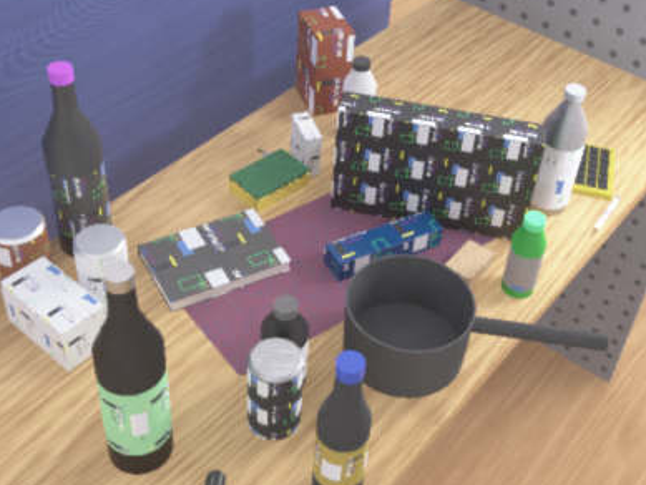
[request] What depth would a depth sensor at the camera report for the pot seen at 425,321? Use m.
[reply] 1.31m.
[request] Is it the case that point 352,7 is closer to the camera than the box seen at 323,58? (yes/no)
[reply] No.
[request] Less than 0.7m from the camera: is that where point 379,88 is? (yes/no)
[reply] No.
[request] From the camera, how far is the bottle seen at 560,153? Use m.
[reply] 1.40m.
